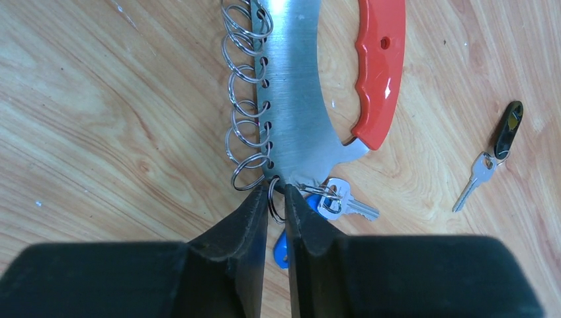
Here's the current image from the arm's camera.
(1) How far off is the spot at pixel 153,41 from whoever took this picture?
Solution: 115 mm
(2) What depth would a depth sensor at the camera report for the spot at pixel 507,101?
Solution: 218 mm
(3) Does the spot at pixel 213,181 appear deeper in the image than the spot at pixel 396,93? Return a boolean.
Solution: False
(4) Compute the norm of the vector from the spot at pixel 507,101 to the spot at pixel 213,181.
Solution: 230 mm
(5) Range to the spot at pixel 421,63?
Solution: 174 mm
(6) Estimate the true distance between the spot at pixel 421,63 and the spot at pixel 153,41.
Solution: 152 mm
(7) From this vantage point, how far off is the spot at pixel 486,26?
Solution: 188 mm
